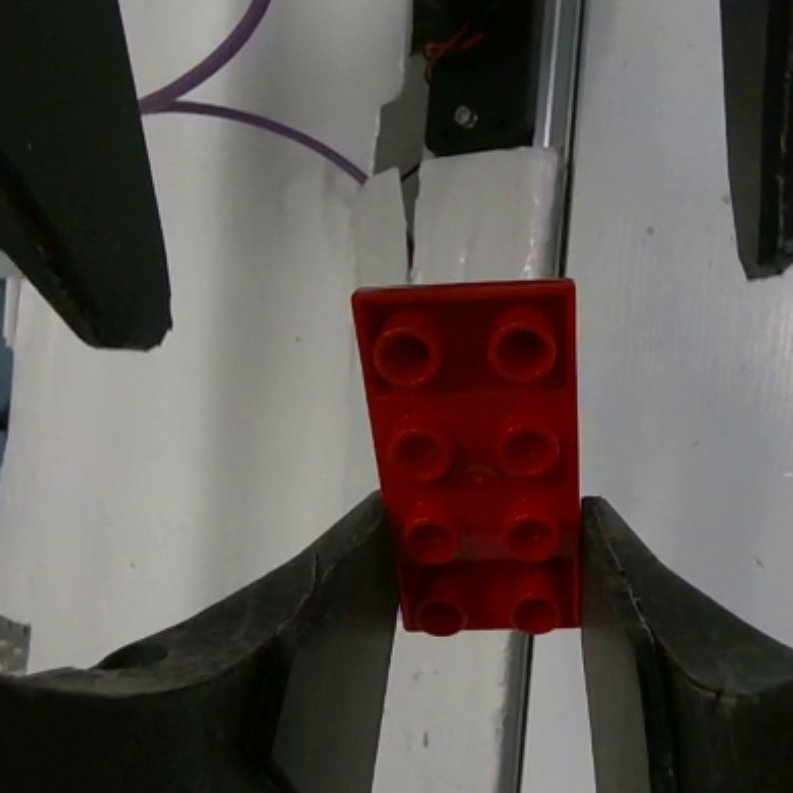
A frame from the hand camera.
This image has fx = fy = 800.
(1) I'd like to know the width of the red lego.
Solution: Roughly 3.0cm.
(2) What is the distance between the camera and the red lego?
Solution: Approximately 11.6cm.
